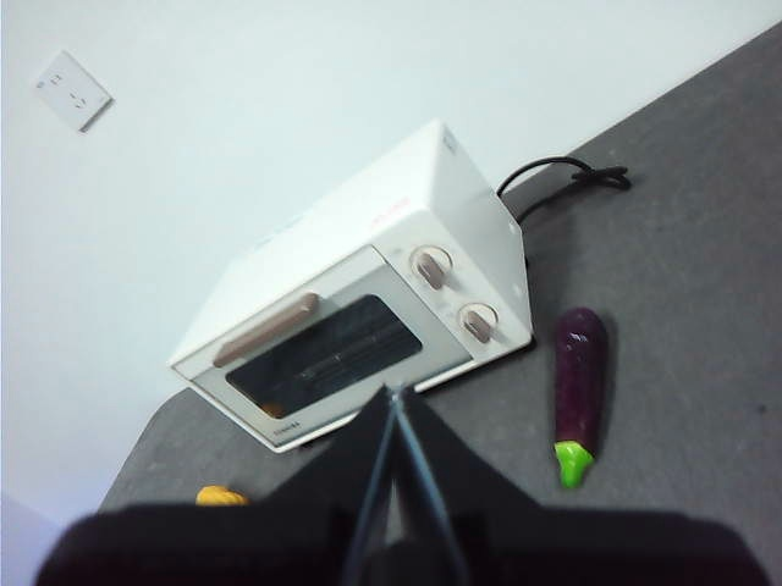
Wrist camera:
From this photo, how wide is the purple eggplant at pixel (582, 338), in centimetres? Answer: around 4 cm
